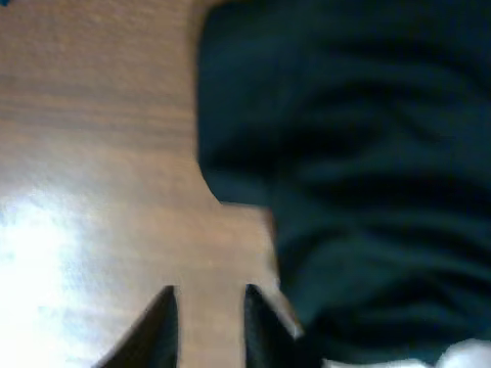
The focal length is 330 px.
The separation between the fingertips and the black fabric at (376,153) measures 20 cm.
